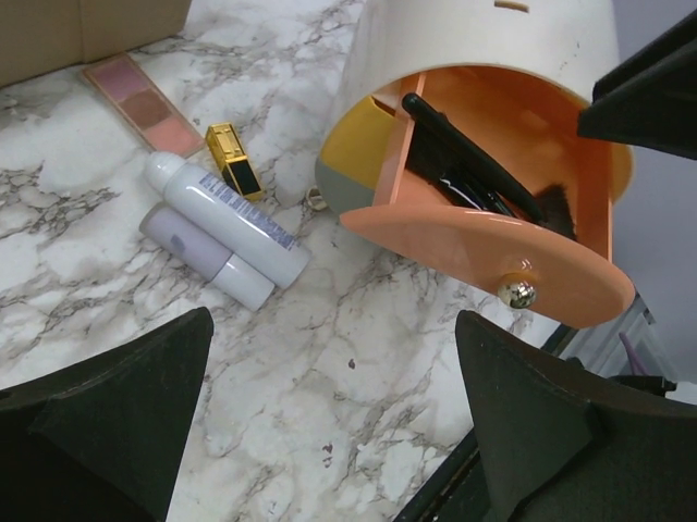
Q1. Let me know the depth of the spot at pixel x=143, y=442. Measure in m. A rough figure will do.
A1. 0.10 m.

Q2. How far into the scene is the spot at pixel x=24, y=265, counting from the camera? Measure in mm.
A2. 310 mm.

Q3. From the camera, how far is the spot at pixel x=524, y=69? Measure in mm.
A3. 242 mm.

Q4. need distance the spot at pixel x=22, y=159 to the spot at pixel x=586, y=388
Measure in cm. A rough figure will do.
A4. 40 cm.

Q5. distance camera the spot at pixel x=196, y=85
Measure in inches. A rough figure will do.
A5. 16 in.

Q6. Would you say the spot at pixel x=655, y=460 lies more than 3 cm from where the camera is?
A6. Yes.

